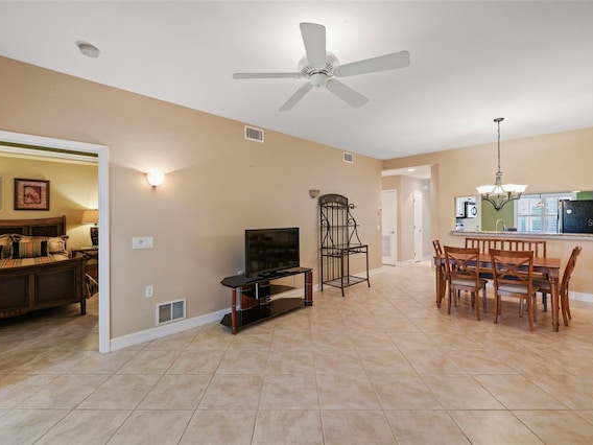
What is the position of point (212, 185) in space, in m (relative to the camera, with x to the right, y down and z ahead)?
(-1.15, -0.51, 3.59)

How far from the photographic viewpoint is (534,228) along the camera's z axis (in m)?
4.98

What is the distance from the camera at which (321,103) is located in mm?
3322

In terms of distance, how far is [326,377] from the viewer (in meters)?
2.33

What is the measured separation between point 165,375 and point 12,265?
9.92ft

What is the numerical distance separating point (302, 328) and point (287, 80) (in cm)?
289

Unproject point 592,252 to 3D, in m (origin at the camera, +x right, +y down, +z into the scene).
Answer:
(4.79, 0.48, 4.39)

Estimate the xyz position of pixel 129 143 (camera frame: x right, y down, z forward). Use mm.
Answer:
(-1859, -878, 2913)

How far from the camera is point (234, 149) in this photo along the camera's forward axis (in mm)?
3830

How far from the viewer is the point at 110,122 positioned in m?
2.78

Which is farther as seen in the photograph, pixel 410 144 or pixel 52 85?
pixel 410 144

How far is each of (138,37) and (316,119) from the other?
93.8 inches

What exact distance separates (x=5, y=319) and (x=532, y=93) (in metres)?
7.34

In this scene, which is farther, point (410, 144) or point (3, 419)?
point (410, 144)

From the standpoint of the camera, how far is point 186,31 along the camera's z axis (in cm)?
200

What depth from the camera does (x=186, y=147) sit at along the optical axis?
11.0 ft

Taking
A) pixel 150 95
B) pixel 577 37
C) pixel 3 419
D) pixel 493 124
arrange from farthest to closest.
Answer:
pixel 493 124, pixel 150 95, pixel 577 37, pixel 3 419

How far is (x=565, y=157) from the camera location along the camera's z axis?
4565mm

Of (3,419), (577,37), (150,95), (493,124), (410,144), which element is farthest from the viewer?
(410,144)

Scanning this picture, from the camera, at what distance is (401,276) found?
6.23 meters

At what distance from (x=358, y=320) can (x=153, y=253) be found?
9.05 feet

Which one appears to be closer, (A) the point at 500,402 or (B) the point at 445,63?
(A) the point at 500,402

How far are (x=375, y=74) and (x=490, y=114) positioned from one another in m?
2.25
